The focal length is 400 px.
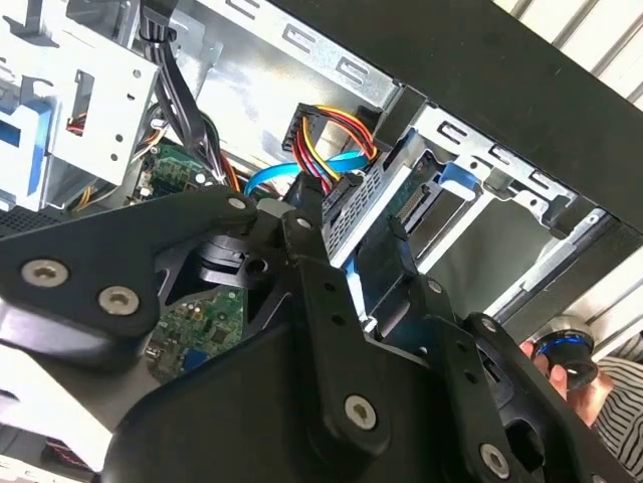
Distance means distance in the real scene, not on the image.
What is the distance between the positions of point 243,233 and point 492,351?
74 millimetres

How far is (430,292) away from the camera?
4.72 inches

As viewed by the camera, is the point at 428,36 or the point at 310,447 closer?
the point at 310,447

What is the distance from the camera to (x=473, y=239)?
28.9cm

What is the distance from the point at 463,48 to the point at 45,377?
14.8 centimetres

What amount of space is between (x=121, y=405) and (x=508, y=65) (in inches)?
5.97

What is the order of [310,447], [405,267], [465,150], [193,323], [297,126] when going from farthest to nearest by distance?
[193,323], [297,126], [465,150], [405,267], [310,447]

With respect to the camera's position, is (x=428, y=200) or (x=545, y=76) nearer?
(x=545, y=76)

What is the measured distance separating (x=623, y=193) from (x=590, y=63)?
196 mm

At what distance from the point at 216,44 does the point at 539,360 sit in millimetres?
422

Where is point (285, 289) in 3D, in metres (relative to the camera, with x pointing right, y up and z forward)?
(-0.008, -0.012, 0.098)

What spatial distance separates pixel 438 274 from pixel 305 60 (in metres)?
0.217

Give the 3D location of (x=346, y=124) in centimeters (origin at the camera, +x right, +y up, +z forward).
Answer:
(1.5, 6.5, 22.4)

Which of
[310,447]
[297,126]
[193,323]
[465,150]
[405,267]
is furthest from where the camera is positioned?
[193,323]

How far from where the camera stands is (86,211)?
0.359m

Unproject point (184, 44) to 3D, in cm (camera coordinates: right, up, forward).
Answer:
(-8.4, 12.1, 24.5)

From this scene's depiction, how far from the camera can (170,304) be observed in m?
0.096

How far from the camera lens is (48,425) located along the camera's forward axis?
64 millimetres

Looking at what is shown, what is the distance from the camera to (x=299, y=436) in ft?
0.205

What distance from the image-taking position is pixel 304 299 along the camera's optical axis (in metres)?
0.083

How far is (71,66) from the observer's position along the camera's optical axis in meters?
0.157

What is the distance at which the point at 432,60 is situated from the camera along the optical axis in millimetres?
140
